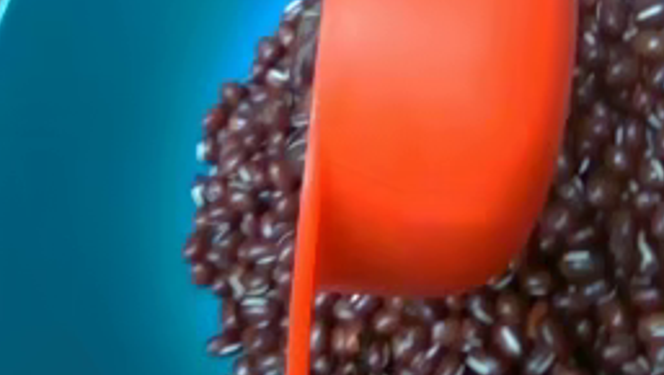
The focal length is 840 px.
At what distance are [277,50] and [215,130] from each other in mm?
24

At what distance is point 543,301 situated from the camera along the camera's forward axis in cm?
15.8

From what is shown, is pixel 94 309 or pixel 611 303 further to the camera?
pixel 94 309

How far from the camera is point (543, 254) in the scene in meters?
0.16

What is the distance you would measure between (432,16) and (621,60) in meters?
0.08

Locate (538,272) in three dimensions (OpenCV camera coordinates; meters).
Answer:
(0.038, 0.016, 0.158)

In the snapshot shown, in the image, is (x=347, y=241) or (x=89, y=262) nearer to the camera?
(x=347, y=241)

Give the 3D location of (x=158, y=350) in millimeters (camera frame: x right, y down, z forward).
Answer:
(-37, 34, 180)

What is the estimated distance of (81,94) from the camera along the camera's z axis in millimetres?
180

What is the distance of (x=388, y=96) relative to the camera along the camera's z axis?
0.09 meters

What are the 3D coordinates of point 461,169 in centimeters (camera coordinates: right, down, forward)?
(1.5, -0.2, 9.6)

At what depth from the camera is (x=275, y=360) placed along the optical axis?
0.582 ft

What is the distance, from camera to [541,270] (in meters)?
0.16

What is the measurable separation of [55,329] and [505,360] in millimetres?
87

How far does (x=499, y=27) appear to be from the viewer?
0.310 feet

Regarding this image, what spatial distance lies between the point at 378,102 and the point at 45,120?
0.10 metres

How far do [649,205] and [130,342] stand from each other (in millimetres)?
106

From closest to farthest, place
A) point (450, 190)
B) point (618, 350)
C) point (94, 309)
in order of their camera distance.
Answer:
point (450, 190) < point (618, 350) < point (94, 309)

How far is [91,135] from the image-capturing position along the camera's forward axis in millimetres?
183

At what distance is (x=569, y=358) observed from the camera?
0.15m

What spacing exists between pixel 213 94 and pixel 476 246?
114 mm

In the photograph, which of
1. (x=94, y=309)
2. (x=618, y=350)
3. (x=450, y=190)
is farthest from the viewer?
(x=94, y=309)

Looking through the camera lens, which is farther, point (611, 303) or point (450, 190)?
point (611, 303)
